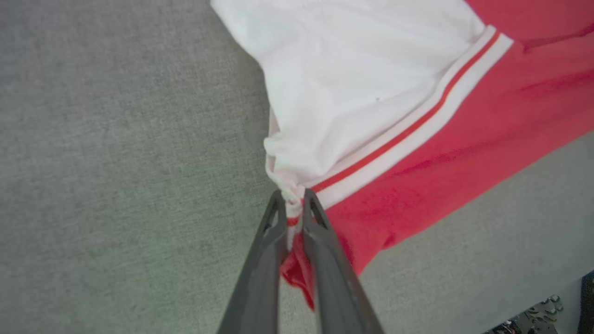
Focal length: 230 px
Question: Given 30 cm, is the spot at 197,39 nearer the camera than that?
Answer: yes

Question: What's the distance to the spot at 216,142 from the camera position (centimetres)? Roughly is fine.
Answer: 14 cm

Question: Depth to the spot at 85,179, please. I need it in centimetres. Roughly is fine.
Answer: 13 cm

Question: At what distance from the camera does the spot at 458,79 appear (centimetres)? Roughly is fine.
Answer: 14 cm

Question: How far is the spot at 140,204 away from the spot at 85,179 (centimetres)? Roughly is fine.
Answer: 3 cm

Question: distance from the spot at 216,142 to the spot at 200,281 (centimetres)? Roughly is fine.
Answer: 8 cm

Question: What is the depth value of the spot at 140,204 (centimetres)? Roughly is fine.
Answer: 13 cm

